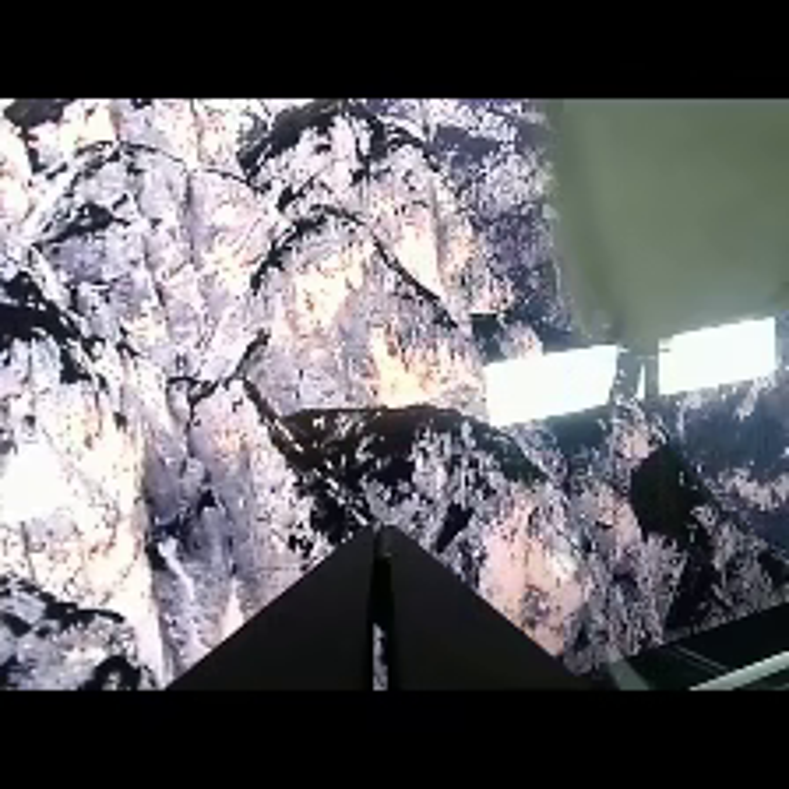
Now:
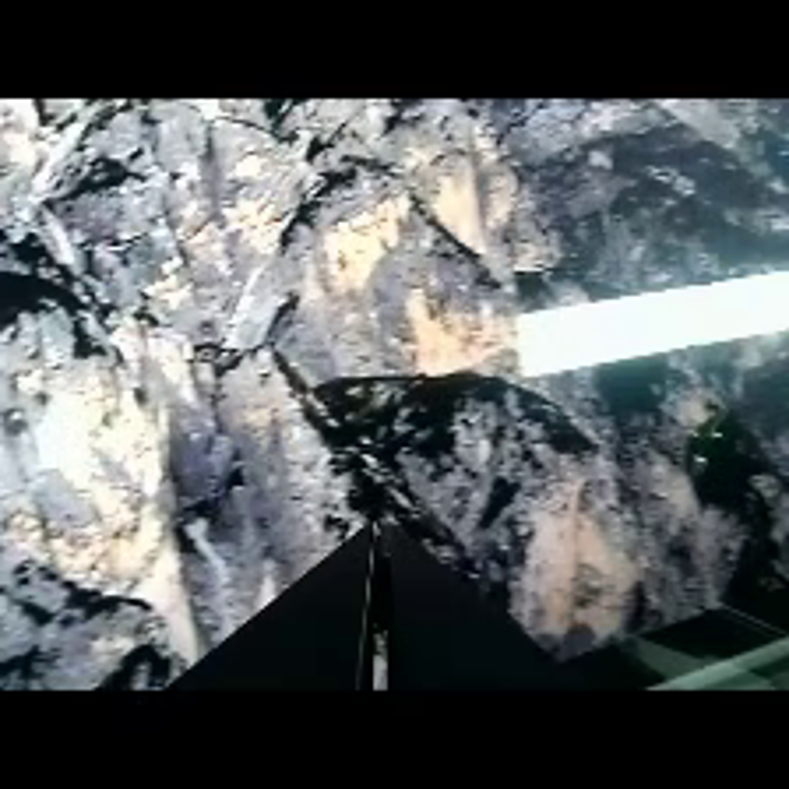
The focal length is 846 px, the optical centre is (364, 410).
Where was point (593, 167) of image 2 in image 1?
[546, 220]
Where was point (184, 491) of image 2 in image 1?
[157, 511]
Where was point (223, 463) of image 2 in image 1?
[195, 485]
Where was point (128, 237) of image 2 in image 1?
[110, 277]
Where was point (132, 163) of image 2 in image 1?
[116, 209]
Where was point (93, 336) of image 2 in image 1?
[79, 363]
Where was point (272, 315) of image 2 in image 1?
[243, 351]
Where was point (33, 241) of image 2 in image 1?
[24, 278]
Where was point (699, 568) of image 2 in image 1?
[641, 593]
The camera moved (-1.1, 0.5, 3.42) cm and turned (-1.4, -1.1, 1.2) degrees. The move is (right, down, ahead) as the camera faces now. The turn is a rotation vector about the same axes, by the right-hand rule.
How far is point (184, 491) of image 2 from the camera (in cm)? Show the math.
Same point in image 1: (157, 511)
Lens distortion: small
With the camera's turn undone = (157, 511) rotated by (1.4, 1.1, -1.2) degrees = (177, 494)
Disparity in x = 177 - 184 = -7 px, too small to triangulate
Depth ≈ 41.1 cm
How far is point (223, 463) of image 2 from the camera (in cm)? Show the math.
Same point in image 1: (195, 485)
Lens distortion: small
With the camera's turn undone = (195, 485) rotated by (1.4, 1.1, -1.2) degrees = (214, 467)
Disparity in x = 214 - 223 = -9 px, too small to triangulate
Depth ≈ 41.5 cm
